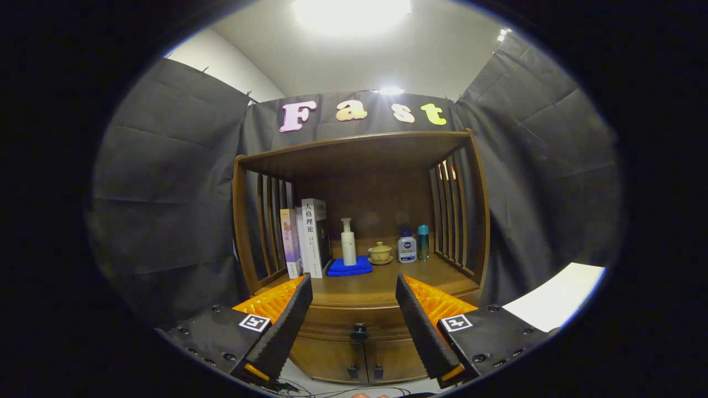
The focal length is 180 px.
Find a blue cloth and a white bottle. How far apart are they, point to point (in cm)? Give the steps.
Blue cloth: at (340, 270), depth ≈ 51.3 cm
White bottle: at (347, 235), depth ≈ 57.5 cm
Difference across the image ≈ 11.3 cm
Depth difference = 57.5 - 51.3 = 6.2 cm
Total distance = √(difference across the image² + depth difference²) = √(11.3² + 6.2²) = 12.9 cm
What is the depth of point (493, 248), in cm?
86.2
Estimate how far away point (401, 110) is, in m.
1.256
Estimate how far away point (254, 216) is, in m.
0.867
